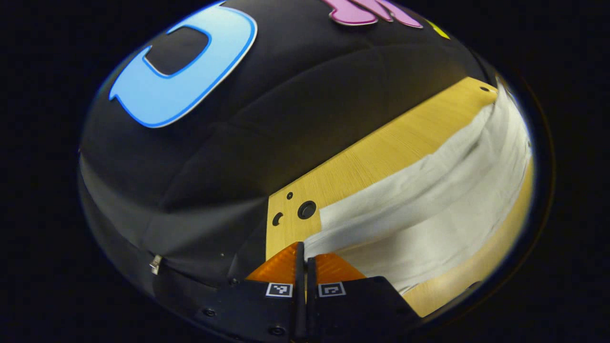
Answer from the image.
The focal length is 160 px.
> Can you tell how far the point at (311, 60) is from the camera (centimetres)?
19.0 cm from the camera.
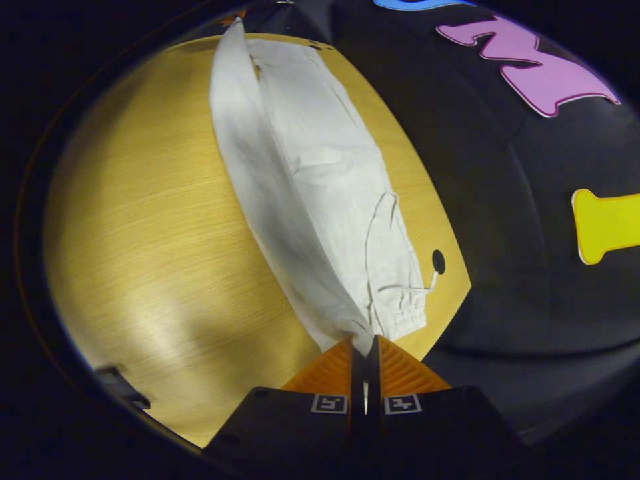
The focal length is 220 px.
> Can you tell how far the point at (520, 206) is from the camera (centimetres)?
27.1 cm from the camera.
